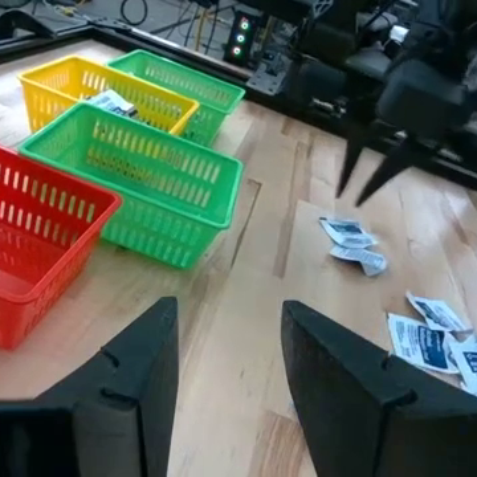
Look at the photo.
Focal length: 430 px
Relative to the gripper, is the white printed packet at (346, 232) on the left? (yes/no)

No

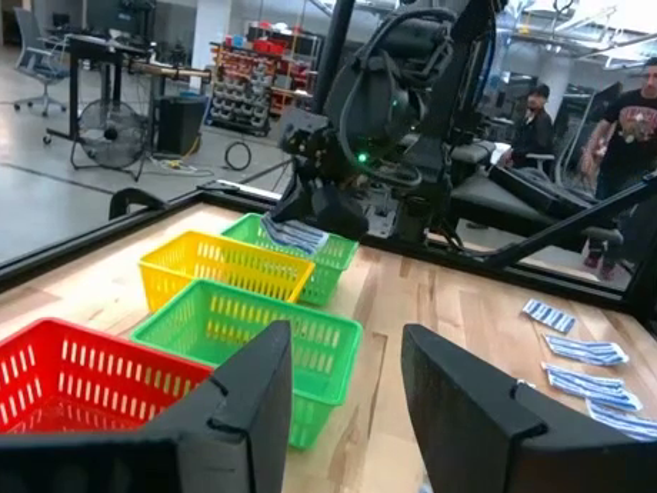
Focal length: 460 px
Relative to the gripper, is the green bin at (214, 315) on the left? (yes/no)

Yes

